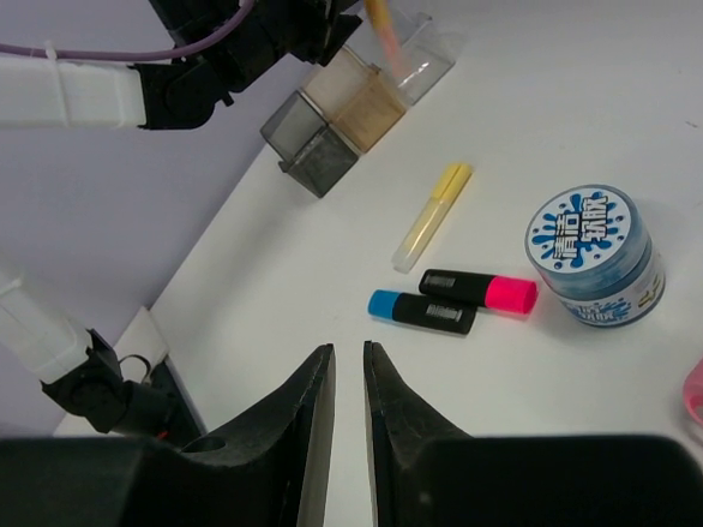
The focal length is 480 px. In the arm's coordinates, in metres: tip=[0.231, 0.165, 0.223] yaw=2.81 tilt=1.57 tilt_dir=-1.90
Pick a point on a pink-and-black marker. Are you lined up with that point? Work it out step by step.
Pink-and-black marker: at (498, 293)
Spot straight below the gripper: (567, 501)
Offset right in the image ≈ -0.006 m
Offset up in the image ≈ 0.142 m
Image right, in the arm's axes = (cos(yaw), sin(yaw)) = (cos(2.81), sin(2.81)) = (-0.946, 0.326)
Image up, in the arm's axes = (-sin(yaw), cos(yaw)) = (-0.326, -0.946)
Move = offset right · image right + offset up · image up = -0.006 · (-0.946, 0.326) + 0.142 · (-0.326, -0.946) = (-0.041, -0.136) m
Goal = tip + move = (0.231, 0.165) + (-0.041, -0.136) = (0.190, 0.029) m
Distance to move = √((-0.041)² + (-0.136)²) = 0.142 m
Lined up (within 0.02 m)? 0.142 ≥ 0.02, so no
